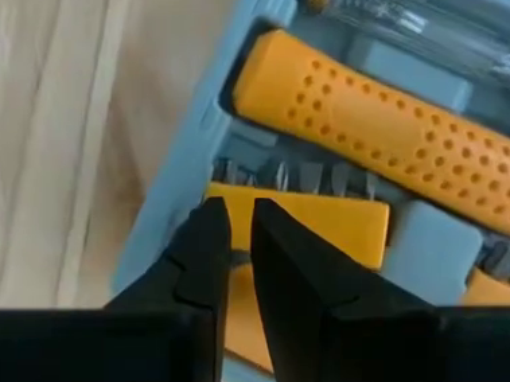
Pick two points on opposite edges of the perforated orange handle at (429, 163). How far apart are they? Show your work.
True span ≈ 2.1 cm
Opposite edges: (416, 191), (452, 115)
Span in pixels = √((452 - 416)² + (191 - 115)²) = 84 px
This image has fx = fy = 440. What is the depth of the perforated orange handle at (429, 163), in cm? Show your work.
Distance = focal length · true span / span in pixels = 440 · 2.1 / 84 = 11.0 cm
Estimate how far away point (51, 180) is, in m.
0.139
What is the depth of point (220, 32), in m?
0.136
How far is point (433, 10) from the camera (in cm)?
11.1
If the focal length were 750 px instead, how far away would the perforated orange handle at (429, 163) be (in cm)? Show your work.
Distance = focal length · true span / span in pixels = 750 · 2.1 / 84 = 18.8 cm
